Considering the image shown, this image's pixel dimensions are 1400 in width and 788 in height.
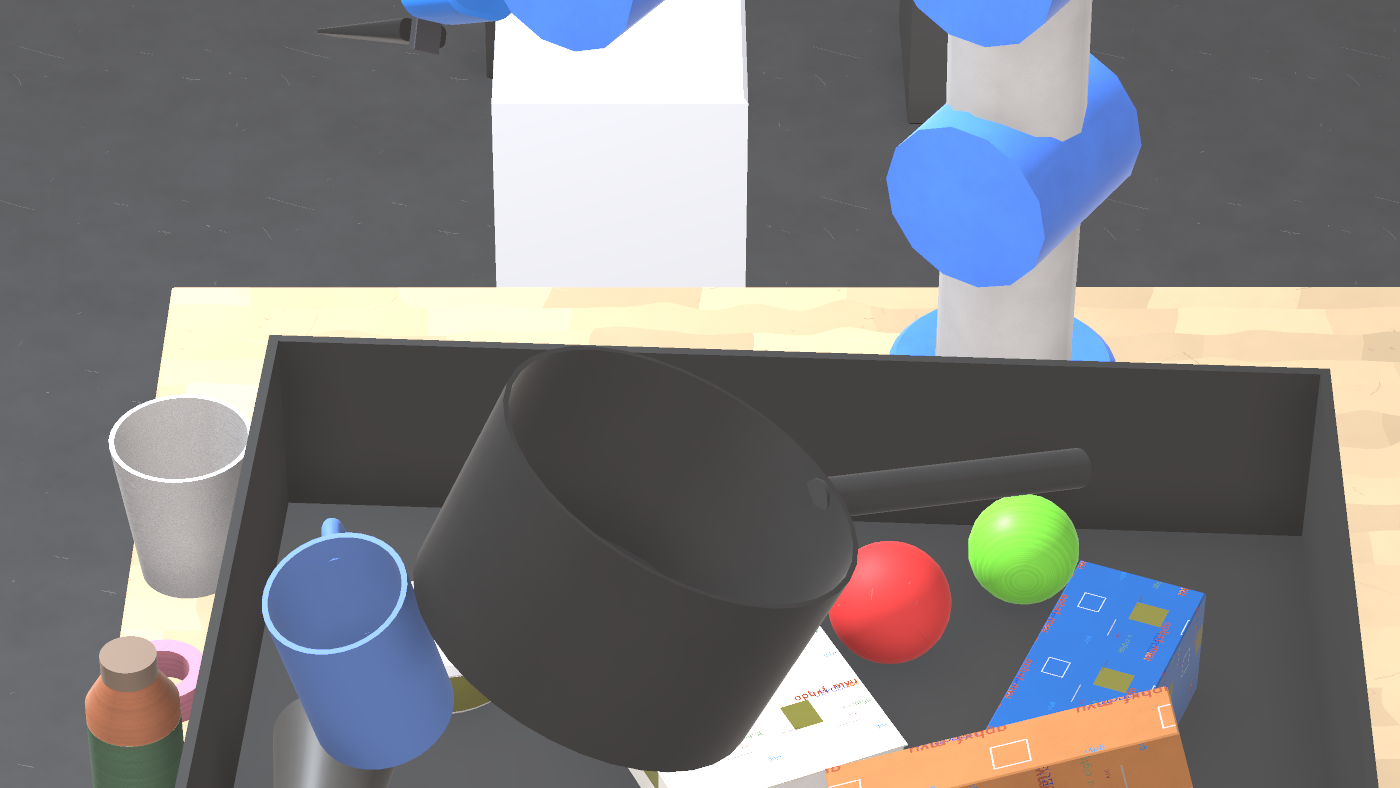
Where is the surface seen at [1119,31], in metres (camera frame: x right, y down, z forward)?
(0.420, -0.363, 4.377)

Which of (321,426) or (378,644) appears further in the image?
(321,426)

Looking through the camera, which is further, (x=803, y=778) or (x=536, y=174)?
(x=536, y=174)

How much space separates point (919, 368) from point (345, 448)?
336mm

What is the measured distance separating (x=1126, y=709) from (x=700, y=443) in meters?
0.272

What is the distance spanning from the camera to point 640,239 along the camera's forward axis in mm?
3738

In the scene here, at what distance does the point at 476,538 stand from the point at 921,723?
340 mm

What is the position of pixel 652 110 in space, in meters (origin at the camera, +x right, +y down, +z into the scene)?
(-0.040, -0.237, 3.659)

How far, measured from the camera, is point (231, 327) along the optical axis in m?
2.689

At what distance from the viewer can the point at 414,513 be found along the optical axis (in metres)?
2.540

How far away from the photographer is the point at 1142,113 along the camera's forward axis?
4.259 meters

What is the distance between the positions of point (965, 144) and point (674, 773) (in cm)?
40.4

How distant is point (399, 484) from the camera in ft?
8.317

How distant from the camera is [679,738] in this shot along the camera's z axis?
7.170ft

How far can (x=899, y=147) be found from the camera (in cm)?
248.8

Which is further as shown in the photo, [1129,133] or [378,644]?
[1129,133]

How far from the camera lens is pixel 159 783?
2310 mm
